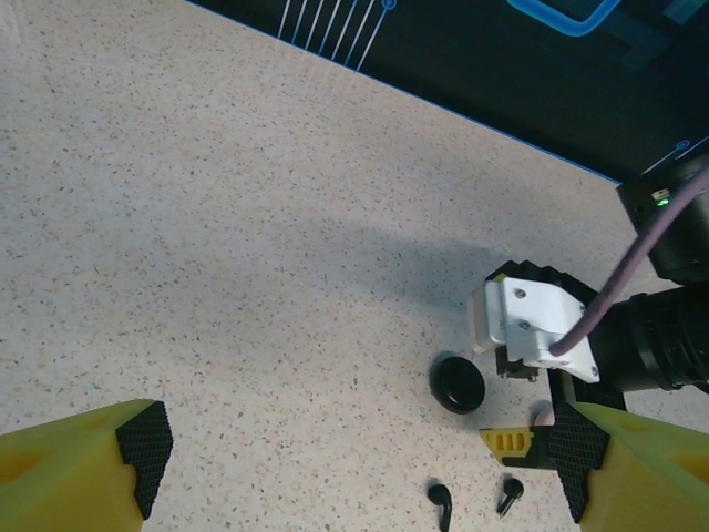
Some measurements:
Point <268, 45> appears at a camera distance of 520 mm.
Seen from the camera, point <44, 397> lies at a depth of 268 mm.
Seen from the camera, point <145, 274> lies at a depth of 329 mm.
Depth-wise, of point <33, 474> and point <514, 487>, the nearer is point <33, 474>.
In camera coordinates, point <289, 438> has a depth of 312 mm.
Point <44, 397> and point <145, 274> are 104 mm apart.
